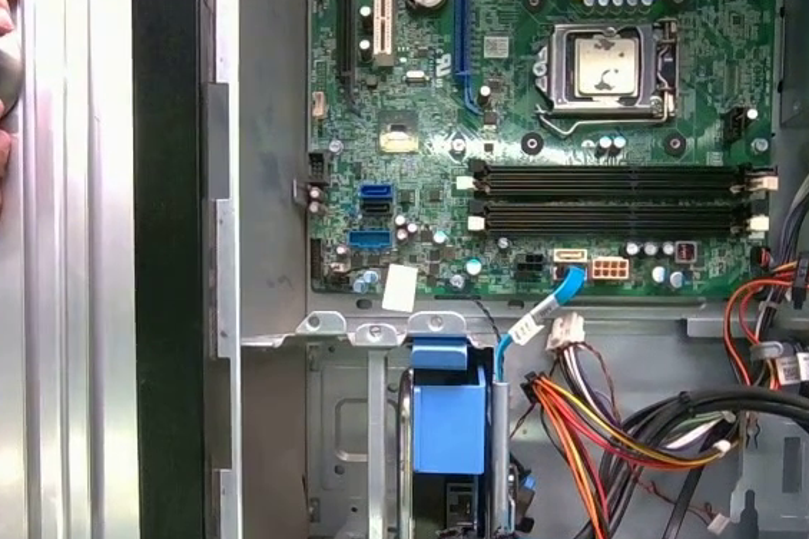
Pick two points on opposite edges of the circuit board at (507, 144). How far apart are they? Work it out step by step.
Actual size ≈ 24.8 cm
Opposite edges: (309, 144), (771, 144)
Apparent size = 771 − 309 = 462 px
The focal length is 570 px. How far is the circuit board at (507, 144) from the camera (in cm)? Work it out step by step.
Distance from the camera = focal length × actual size / apparent size = 570 × 24.8 / 462 = 30.6 cm
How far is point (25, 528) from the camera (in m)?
0.348
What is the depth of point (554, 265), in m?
0.305
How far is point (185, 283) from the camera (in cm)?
15.6
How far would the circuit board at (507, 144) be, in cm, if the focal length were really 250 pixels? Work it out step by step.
Distance from the camera = focal length × actual size / apparent size = 250 × 24.8 / 462 = 13.4 cm
